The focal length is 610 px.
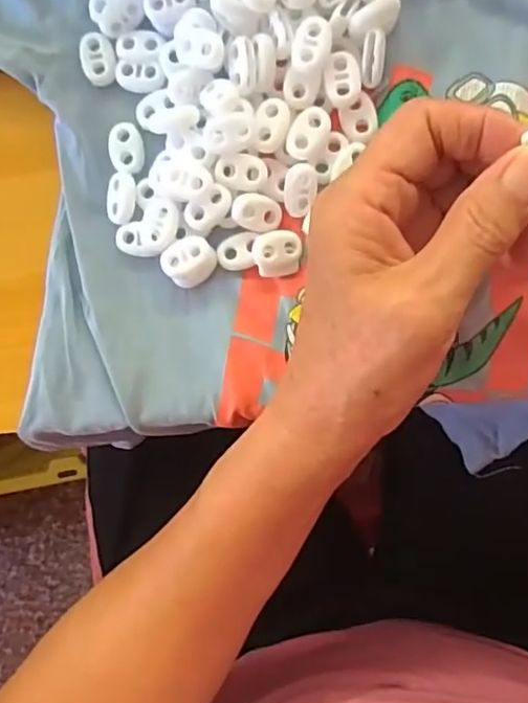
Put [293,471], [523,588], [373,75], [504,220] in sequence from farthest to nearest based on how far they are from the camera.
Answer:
[523,588], [373,75], [293,471], [504,220]

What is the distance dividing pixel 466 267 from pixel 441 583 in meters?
0.27

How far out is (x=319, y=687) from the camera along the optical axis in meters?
0.32

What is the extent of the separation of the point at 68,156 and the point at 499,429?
0.972ft

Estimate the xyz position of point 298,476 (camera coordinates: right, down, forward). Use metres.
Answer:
(0.013, 0.047, 0.228)

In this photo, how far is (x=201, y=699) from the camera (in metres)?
0.28

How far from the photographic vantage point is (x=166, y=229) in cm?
26.6

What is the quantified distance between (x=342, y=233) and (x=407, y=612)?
0.946 ft

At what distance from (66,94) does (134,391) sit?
0.446 ft

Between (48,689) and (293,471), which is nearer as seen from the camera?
(293,471)

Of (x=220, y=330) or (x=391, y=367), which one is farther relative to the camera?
(x=220, y=330)

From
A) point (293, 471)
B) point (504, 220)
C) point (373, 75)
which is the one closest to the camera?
point (504, 220)

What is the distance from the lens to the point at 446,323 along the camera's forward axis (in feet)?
0.62

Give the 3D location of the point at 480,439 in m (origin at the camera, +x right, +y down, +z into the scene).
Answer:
(0.140, 0.057, 0.391)

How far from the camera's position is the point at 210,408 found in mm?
277

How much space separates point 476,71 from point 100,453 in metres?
0.33

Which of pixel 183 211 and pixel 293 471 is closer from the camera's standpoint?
pixel 293 471

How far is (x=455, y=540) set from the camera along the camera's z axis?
0.40 m

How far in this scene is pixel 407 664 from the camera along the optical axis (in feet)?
1.10

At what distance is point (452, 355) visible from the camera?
26.2 cm

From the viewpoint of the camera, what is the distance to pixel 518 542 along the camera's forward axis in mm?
376

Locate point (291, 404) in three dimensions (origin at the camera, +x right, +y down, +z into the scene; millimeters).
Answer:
(10, 20, 224)

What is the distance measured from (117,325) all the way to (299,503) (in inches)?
4.56
